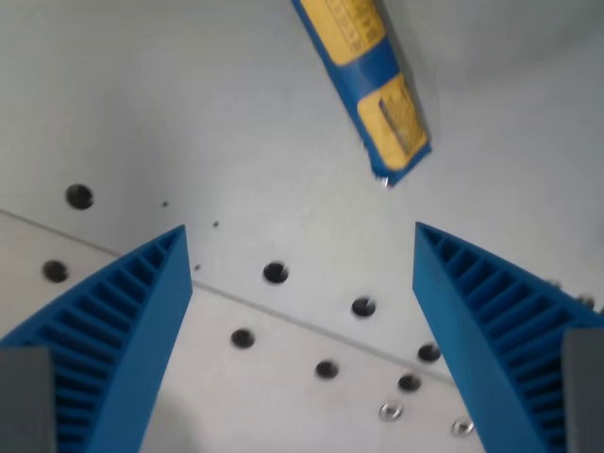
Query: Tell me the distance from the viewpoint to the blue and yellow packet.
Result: 0.31 meters.
